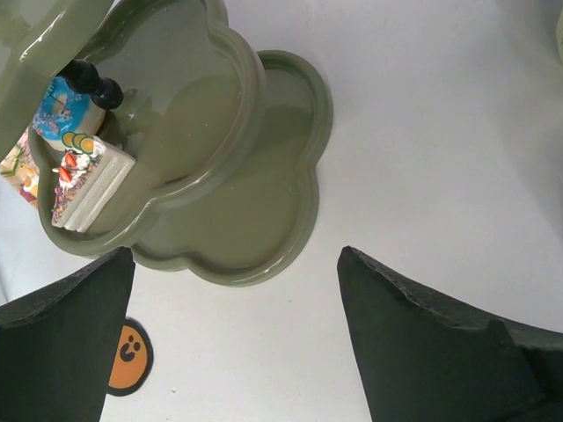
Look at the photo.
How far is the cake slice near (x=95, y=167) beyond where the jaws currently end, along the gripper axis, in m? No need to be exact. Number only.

0.11

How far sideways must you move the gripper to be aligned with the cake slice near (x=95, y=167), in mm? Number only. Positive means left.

102

